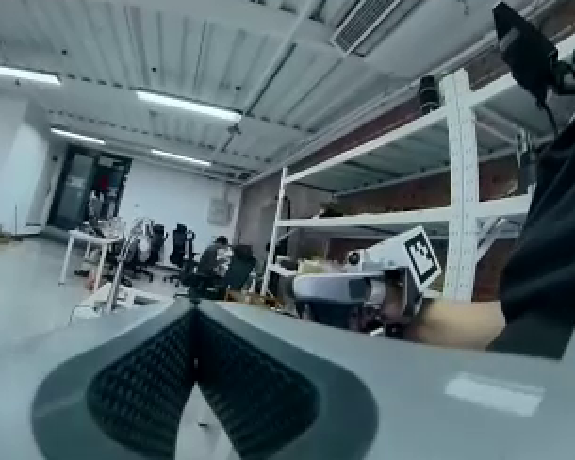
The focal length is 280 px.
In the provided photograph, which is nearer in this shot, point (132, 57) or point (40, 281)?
point (132, 57)

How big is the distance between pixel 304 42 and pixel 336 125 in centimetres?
142.2

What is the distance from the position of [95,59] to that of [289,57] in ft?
7.55

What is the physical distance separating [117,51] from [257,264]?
317.6 centimetres

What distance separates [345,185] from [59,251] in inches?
205.92

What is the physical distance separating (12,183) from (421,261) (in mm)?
5945

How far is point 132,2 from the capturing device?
1.37 metres

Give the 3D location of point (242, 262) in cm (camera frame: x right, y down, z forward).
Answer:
(-54.0, 41.6, 357.2)

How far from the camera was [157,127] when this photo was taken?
426.8 centimetres

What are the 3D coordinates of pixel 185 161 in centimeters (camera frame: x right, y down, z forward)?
(-178.8, -120.6, 476.4)

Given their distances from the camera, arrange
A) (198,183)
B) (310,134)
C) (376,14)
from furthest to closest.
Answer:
(198,183)
(310,134)
(376,14)

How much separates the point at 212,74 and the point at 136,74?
1.02m

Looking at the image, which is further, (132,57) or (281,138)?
(281,138)

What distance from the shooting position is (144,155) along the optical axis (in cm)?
445.1

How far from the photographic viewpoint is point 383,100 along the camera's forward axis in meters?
2.42

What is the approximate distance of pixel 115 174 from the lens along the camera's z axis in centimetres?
432.1

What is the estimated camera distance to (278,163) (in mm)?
4832

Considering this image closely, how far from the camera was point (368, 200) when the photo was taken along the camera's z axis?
270.9 centimetres

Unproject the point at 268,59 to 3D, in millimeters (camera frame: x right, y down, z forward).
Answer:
(-100, -1601, 2417)

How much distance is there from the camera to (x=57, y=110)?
12.092 ft

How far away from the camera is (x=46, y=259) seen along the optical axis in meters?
3.85

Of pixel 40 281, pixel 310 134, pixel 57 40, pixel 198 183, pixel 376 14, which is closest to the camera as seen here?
pixel 376 14

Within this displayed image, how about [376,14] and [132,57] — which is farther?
[132,57]
